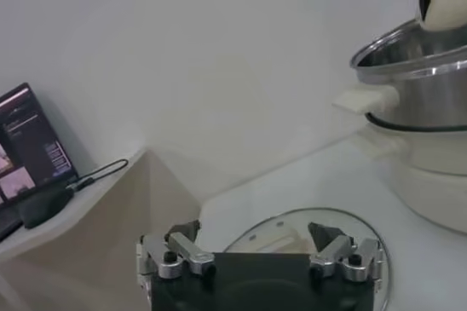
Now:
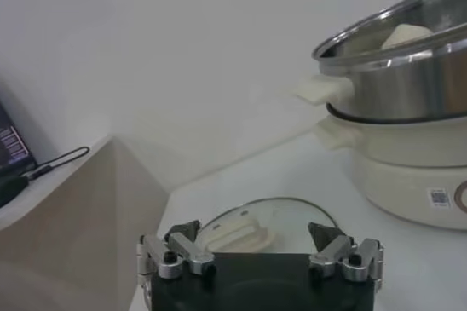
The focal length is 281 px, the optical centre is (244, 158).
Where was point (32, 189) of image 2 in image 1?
[77, 201]
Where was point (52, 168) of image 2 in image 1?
[94, 180]
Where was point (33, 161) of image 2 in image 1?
[75, 173]
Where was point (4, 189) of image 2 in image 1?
[53, 201]
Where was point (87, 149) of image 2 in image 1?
[126, 162]
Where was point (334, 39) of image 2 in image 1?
[371, 47]
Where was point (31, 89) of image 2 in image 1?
[73, 106]
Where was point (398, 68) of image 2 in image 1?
[445, 75]
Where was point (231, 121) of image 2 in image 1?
[262, 131]
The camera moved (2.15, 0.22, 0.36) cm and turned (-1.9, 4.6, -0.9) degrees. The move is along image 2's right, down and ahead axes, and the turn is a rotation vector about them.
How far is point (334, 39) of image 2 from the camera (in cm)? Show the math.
Match in image 1: (371, 47)
Lens distortion: small
Corrected for the turn = (371, 47) rotated by (1.9, -4.6, 0.9) degrees = (348, 42)
Disparity in x = 348 - 334 = 14 px
Pixels from centre = 348 - 244 = 104 px
Depth = (focal length × move right - pixels from centre × move ahead) / disparity = (281 × 2.15 - 104 × 0.36) / 14 = (604.15 - 37.44) / 14 = 566.71 / 14 = 40.5 cm
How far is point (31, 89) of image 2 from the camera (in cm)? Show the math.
Match in image 1: (73, 106)
Lens distortion: small
Corrected for the turn = (73, 106) rotated by (1.9, -4.6, 0.9) degrees = (40, 90)
Disparity in x = 40 - 31 = 9 px, too small to triangulate
Depth ≈ 62.9 cm
